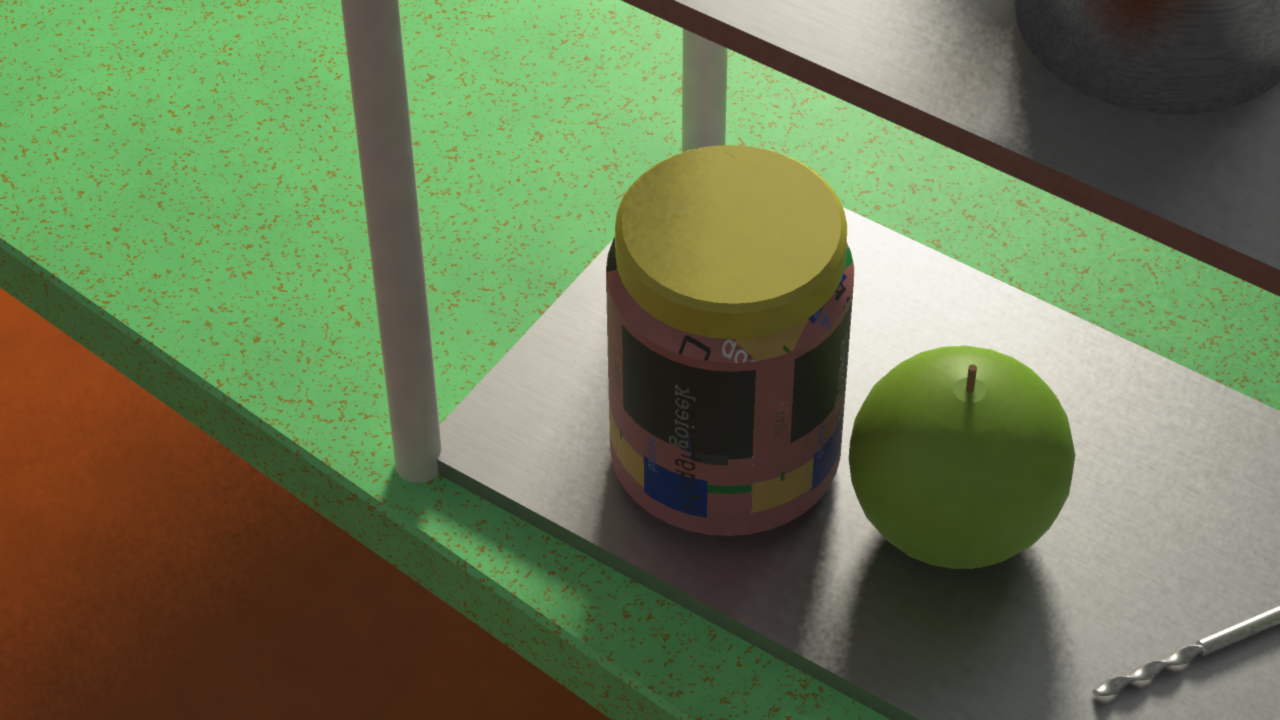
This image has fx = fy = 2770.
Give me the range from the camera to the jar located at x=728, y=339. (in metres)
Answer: 0.796 meters
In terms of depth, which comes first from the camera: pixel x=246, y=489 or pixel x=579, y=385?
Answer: pixel x=579, y=385
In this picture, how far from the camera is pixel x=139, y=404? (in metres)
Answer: 1.707 meters
